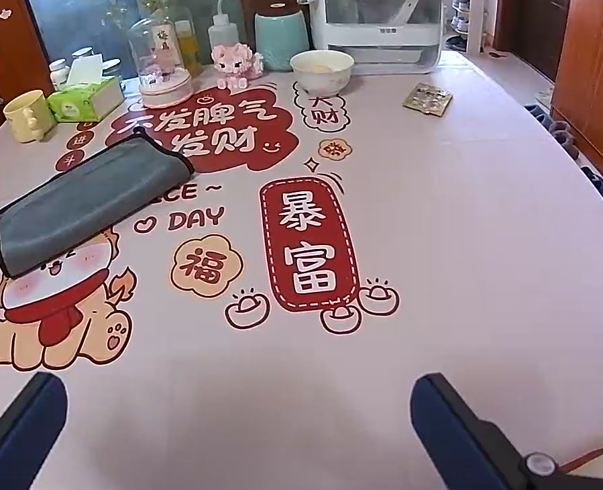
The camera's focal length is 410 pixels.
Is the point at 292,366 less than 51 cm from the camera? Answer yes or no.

yes

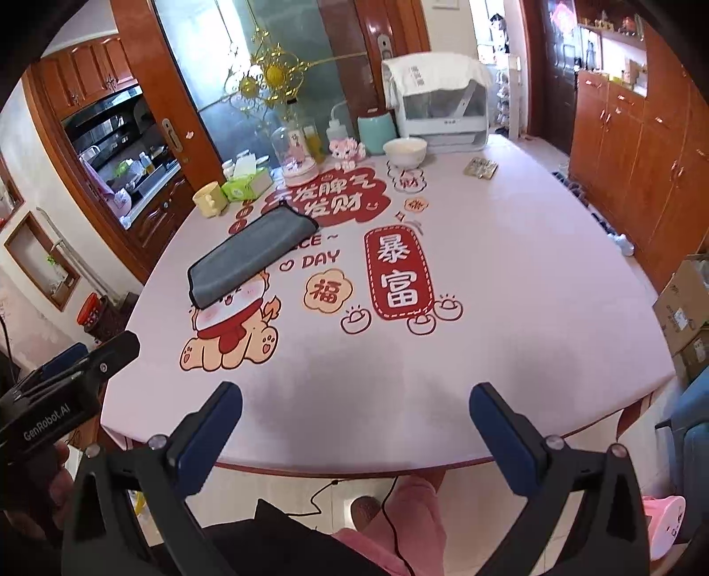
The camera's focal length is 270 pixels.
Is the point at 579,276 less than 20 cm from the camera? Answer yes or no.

no

